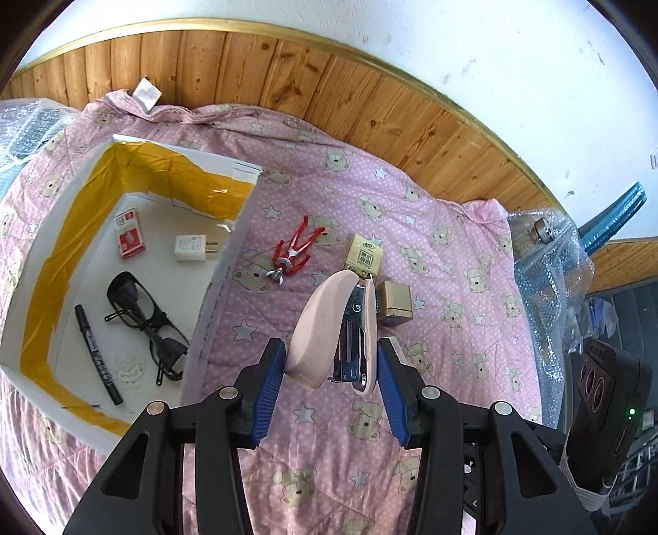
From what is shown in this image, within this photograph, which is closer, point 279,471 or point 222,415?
point 222,415

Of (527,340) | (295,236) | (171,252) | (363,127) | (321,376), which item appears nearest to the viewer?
(321,376)

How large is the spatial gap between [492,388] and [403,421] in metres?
0.49

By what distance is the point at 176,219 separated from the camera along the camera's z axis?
1.013 ft

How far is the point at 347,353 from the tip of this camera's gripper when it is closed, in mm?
17

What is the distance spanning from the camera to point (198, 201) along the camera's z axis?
30.4cm

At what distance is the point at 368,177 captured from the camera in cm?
45.5

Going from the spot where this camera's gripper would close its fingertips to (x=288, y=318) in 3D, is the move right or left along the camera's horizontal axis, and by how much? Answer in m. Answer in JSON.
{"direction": "left", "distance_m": 0.052}

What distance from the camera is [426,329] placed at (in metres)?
0.40

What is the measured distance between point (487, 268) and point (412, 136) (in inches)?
13.81

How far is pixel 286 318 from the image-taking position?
0.32 meters

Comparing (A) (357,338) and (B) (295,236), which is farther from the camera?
(B) (295,236)

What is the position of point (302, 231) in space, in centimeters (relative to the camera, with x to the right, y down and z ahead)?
(-4.0, -7.4, 38.4)

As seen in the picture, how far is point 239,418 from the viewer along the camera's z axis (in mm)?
68

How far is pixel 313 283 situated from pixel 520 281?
602 millimetres

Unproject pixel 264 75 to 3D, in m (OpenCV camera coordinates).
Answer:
(-0.112, -0.354, 0.325)

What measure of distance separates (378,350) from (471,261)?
0.50 metres

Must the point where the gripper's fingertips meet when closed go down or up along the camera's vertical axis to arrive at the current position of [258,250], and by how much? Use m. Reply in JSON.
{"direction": "up", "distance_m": 0.074}

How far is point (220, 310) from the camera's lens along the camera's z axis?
26.0 cm

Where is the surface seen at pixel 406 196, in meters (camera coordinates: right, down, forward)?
(0.163, -0.173, 0.494)

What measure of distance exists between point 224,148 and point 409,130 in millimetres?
349

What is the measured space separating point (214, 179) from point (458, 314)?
18.33 inches

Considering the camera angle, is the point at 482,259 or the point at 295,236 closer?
the point at 295,236

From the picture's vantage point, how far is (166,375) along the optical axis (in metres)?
0.23

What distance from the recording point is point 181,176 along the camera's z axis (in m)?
0.26

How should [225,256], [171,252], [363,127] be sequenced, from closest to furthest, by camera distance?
[225,256] → [171,252] → [363,127]

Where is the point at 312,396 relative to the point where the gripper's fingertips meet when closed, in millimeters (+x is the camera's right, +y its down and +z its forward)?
(-20, 111, 159)
